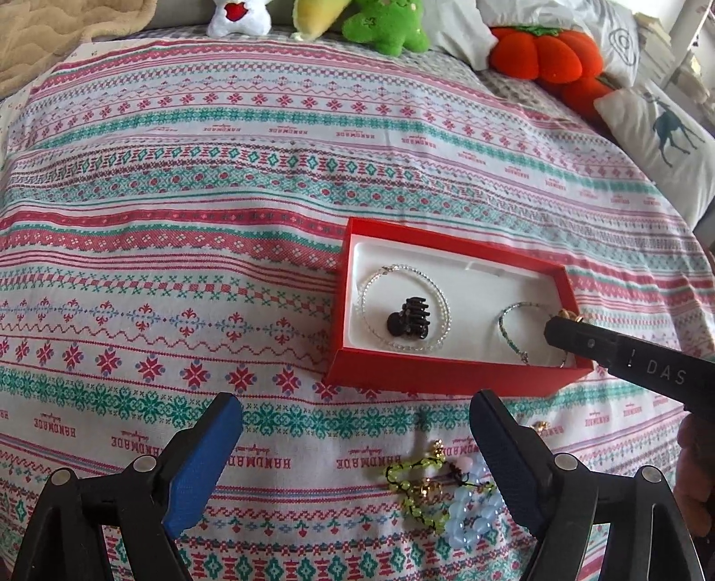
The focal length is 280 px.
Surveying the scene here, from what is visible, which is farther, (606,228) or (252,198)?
(606,228)

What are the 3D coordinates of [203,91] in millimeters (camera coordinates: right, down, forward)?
(-185, -250, 302)

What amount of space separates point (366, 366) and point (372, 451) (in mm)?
61

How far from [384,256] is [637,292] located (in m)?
0.385

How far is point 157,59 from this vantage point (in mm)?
291

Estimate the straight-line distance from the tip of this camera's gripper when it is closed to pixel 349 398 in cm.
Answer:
8.1

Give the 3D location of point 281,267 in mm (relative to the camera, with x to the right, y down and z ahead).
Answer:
(-56, -24, 235)

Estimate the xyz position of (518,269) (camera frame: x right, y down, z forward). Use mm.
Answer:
(129, -25, 240)

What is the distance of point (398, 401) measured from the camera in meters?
0.210

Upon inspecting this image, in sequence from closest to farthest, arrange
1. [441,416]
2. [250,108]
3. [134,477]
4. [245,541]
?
[134,477] < [245,541] < [441,416] < [250,108]

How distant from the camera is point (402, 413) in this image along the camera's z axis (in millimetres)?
205

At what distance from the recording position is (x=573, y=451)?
21.1cm

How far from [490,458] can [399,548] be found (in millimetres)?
124

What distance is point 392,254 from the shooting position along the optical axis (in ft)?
0.728

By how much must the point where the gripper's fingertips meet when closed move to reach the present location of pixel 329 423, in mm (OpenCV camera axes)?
(-18, 43, 67)

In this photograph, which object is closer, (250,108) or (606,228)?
(250,108)

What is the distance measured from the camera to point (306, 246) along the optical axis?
25.1cm

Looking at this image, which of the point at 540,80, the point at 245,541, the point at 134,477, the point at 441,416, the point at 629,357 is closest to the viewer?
the point at 134,477

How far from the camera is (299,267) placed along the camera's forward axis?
243 millimetres

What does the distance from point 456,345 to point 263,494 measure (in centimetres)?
15.0

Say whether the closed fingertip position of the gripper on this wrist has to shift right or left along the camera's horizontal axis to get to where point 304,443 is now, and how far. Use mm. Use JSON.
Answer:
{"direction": "left", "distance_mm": 31}

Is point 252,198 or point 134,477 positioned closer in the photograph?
point 134,477

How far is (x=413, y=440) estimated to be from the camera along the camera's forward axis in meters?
0.199

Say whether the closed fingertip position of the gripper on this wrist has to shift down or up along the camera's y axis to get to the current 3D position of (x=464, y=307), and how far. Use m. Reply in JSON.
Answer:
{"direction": "up", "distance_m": 0.030}

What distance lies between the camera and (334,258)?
26.1 cm

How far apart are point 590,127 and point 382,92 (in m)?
0.639

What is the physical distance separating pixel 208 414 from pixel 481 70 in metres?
0.908
